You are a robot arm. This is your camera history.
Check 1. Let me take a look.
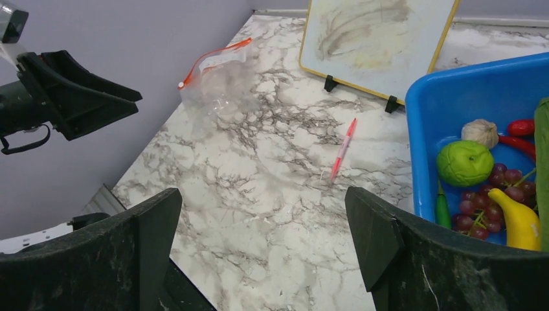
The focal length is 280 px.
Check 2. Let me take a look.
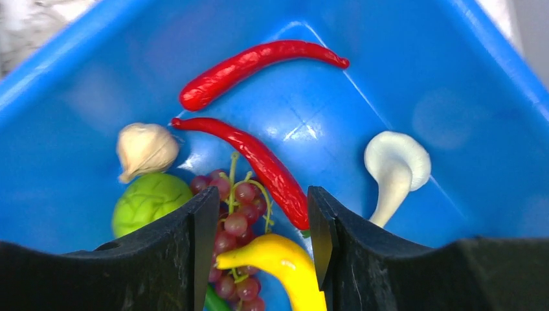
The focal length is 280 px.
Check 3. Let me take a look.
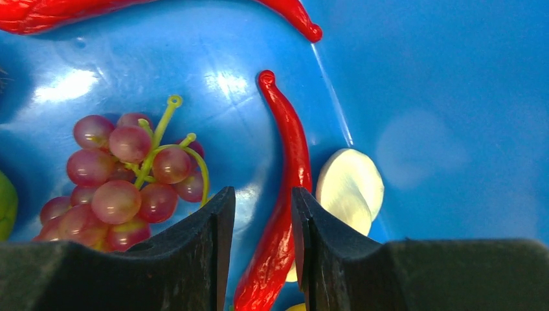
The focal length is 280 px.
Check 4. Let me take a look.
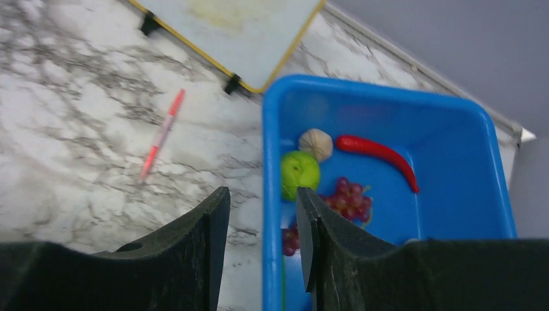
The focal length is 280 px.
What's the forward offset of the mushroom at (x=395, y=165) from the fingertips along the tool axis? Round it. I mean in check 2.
7cm.
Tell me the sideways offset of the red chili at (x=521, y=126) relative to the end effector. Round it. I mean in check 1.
Right by 36cm.
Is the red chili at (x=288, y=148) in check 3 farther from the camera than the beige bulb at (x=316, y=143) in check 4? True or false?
False.
